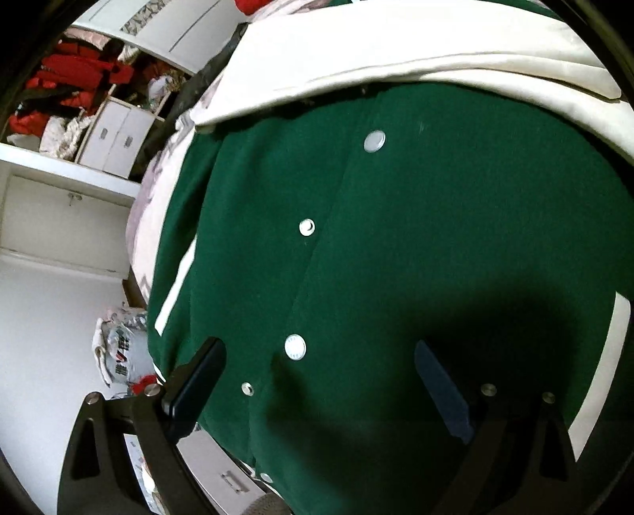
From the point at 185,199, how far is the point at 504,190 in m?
0.247

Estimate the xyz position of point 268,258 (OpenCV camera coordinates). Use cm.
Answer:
(-3.1, -0.8, 15.1)

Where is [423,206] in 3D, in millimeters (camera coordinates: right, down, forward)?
(46, -28, 97)

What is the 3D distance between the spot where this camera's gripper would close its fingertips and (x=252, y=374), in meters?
0.059

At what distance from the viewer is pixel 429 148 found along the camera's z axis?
95mm

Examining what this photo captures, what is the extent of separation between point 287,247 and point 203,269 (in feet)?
0.247

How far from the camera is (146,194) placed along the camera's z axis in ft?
1.708

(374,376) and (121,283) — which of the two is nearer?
(374,376)

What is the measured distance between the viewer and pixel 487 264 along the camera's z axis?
82 millimetres

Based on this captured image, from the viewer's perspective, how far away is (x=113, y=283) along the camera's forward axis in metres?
2.103

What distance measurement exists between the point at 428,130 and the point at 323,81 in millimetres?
72

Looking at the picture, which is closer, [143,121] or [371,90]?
[371,90]

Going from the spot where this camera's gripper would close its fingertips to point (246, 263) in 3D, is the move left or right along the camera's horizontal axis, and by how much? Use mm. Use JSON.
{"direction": "left", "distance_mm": 47}

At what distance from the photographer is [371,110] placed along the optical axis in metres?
0.117

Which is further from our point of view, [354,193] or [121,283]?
[121,283]

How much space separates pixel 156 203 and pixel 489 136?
51.9 cm

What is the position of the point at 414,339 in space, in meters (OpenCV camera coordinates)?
(0.042, 0.030, 0.098)

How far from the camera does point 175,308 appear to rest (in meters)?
0.209

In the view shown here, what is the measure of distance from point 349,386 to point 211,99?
1.628ft

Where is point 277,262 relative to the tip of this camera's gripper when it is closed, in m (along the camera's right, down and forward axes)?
(-0.024, -0.040, 0.017)

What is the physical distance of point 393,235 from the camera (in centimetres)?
10.4

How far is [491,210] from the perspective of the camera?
0.081 meters

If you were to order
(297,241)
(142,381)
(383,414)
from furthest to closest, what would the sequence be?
(142,381), (297,241), (383,414)

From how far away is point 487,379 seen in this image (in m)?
0.080

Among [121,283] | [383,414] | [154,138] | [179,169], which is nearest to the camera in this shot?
[383,414]

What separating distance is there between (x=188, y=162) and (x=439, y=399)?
0.288 metres

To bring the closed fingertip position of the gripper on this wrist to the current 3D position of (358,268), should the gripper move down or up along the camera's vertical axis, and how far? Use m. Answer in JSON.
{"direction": "up", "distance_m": 0.035}
